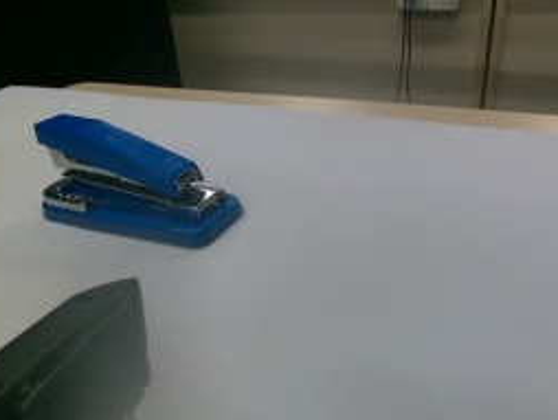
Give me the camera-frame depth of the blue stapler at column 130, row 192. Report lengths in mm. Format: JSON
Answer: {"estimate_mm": 286}
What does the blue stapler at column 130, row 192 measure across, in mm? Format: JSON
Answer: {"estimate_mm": 58}
